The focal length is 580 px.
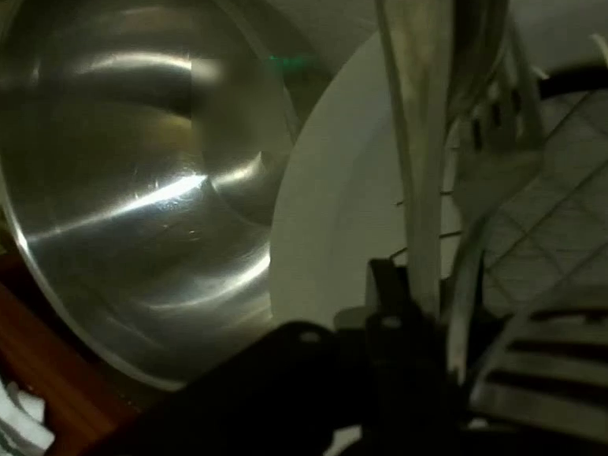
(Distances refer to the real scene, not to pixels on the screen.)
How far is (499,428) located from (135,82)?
15.00 inches

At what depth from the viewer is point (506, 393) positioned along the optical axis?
0.320 feet

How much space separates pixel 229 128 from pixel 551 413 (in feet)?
1.217

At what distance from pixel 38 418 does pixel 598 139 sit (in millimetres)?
370

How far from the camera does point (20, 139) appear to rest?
0.391m

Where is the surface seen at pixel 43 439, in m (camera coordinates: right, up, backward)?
(-0.170, -0.138, -0.372)

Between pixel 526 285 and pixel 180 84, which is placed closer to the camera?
pixel 526 285

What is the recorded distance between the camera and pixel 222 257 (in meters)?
0.432

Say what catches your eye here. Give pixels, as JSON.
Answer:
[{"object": "colander", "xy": [330, 228]}]

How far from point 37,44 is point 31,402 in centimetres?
23.4

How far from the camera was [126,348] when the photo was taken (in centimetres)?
38.0

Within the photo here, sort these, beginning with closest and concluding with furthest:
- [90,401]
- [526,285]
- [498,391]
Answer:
1. [498,391]
2. [526,285]
3. [90,401]

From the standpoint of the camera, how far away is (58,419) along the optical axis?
388 millimetres

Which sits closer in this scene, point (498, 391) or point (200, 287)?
point (498, 391)

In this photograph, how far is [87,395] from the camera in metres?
0.392

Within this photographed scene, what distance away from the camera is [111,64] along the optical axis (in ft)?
1.315

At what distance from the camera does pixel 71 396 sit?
1.282 feet

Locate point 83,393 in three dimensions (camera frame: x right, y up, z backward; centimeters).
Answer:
(-15.1, -11.4, -39.2)
